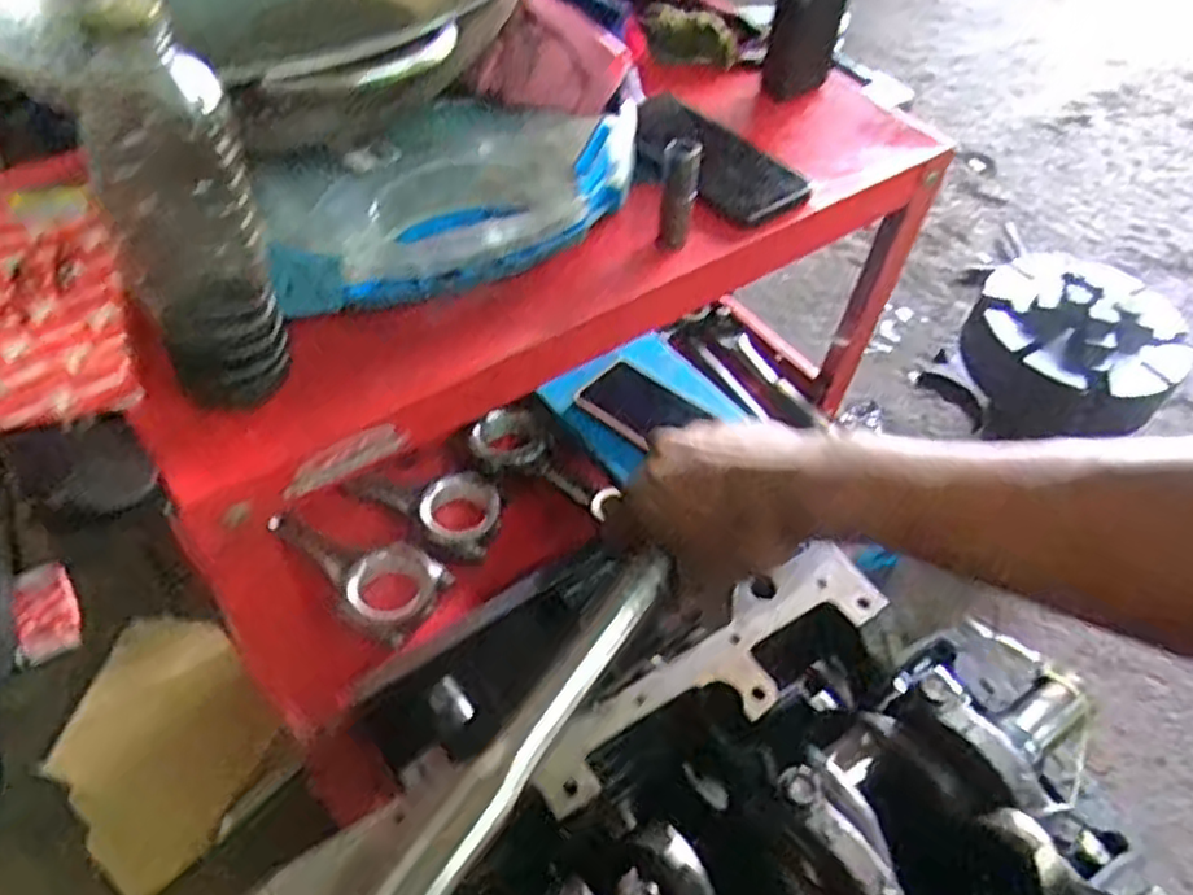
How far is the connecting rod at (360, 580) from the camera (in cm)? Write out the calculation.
Opposite edges: (272, 518), (422, 623)
True span ≈ 16.4 cm
Span in pixels = sqrt((422 - 272)^2 + (623 - 518)^2) = 183 px
Focal length ≈ 890 px
Depth = focal length * true span / span in pixels = 890 * 16.4 / 183 = 79.8 cm
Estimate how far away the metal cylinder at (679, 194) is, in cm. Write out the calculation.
Opposite edges: (683, 137), (674, 251)
True span ≈ 7.5 cm
Span in pixels = sqrt((683 - 674)^2 + (251 - 137)^2) = 114 px
Depth = focal length * true span / span in pixels = 890 * 7.5 / 114 = 58.6 cm
